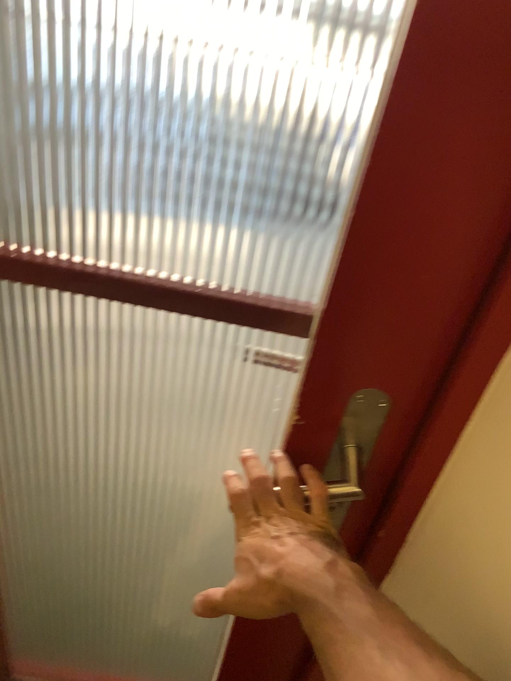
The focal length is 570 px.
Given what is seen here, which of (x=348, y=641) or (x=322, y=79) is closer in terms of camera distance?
(x=348, y=641)

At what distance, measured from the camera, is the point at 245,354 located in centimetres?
137

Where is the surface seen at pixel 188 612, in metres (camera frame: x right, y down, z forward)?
(-0.16, 0.63, 1.31)

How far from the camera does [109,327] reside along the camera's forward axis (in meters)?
2.34

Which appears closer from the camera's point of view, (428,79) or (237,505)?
(428,79)

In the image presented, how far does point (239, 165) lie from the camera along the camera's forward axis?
1.15 meters

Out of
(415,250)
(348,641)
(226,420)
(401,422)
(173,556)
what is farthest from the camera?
(226,420)

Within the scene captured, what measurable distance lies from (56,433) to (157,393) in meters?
0.38

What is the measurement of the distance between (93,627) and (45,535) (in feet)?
0.99

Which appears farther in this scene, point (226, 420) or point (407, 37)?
point (226, 420)

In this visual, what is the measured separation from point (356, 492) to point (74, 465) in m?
1.39

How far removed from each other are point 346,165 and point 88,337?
150cm

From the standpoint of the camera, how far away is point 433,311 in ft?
1.55

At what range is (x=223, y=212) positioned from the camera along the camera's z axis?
1.25m

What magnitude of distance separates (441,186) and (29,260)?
1.27ft

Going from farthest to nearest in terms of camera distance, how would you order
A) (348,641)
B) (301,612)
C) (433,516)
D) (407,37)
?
(433,516), (301,612), (407,37), (348,641)

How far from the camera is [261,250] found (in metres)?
1.20

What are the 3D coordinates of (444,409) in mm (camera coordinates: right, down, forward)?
(160, 61, 486)

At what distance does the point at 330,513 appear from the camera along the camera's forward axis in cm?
57

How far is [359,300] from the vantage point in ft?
1.55

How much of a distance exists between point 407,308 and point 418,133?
14cm

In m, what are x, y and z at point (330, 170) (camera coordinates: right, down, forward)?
(0.13, -0.31, 1.04)

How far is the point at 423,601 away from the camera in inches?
19.8
